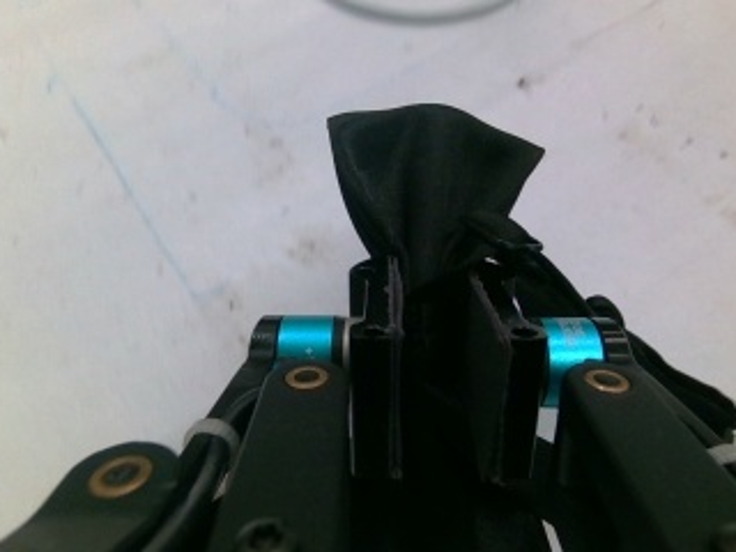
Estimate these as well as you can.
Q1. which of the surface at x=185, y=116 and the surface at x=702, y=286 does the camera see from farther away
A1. The surface at x=185, y=116

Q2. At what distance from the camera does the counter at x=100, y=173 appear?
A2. 207 mm

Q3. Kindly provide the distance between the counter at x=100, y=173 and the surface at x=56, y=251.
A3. 38 mm

